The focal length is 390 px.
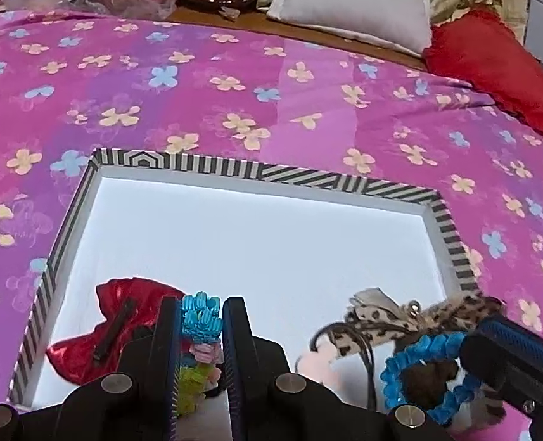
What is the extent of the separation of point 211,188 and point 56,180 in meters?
0.146

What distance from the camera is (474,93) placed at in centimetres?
62.6

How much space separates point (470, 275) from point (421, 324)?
68 mm

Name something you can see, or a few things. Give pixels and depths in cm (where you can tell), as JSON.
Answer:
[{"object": "multicolour bracelet", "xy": [199, 334]}, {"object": "pink flowered cloth", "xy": [141, 101], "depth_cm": 43.1}]

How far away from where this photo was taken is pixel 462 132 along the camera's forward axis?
0.549 meters

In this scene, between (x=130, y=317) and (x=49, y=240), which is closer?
(x=130, y=317)

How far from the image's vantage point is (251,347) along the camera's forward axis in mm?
93

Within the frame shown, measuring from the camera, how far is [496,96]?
67.7 cm

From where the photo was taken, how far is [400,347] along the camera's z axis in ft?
0.898

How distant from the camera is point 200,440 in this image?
0.696ft

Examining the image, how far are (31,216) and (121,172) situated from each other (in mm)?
90

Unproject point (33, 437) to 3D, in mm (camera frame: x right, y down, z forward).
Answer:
(-45, 45, 59)

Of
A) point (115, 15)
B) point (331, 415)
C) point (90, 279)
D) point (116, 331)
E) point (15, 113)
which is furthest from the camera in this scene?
point (115, 15)

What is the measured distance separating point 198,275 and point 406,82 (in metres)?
0.497

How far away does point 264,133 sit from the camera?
16.03 inches

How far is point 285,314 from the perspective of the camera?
284 millimetres

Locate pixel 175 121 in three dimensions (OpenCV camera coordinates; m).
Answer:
(-0.105, -0.111, 0.417)

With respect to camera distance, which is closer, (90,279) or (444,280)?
(90,279)
